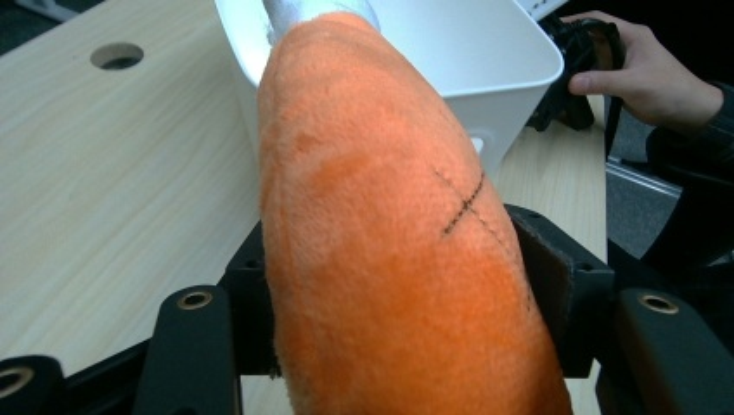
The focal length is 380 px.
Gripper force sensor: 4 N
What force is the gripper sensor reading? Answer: 4 N
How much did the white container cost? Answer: I can't tell its price from the photo.
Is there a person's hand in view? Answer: Yes, a hand can be seen on the right side of the photo.
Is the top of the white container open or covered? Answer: Open
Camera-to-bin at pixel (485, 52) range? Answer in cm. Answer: 28 cm
